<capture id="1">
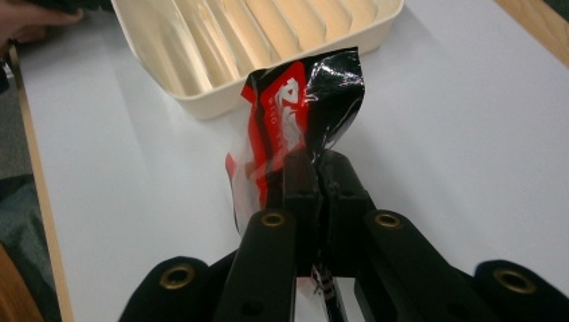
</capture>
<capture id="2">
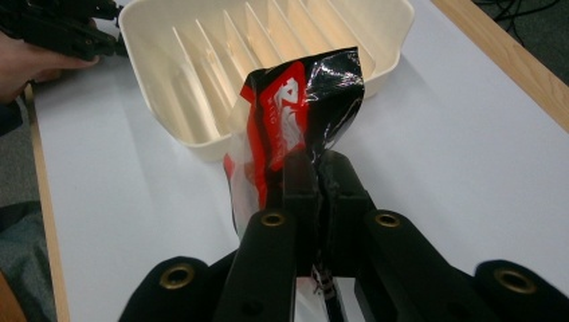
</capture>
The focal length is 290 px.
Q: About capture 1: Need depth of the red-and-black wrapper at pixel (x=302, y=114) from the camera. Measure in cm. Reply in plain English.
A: Roughly 10 centimetres.
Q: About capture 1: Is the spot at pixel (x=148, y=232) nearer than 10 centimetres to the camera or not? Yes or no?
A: No
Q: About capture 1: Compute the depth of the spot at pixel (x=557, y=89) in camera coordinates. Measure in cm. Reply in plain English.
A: Looks like 28 centimetres.
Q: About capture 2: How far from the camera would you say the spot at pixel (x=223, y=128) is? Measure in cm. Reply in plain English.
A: The spot at pixel (x=223, y=128) sits about 30 centimetres away.
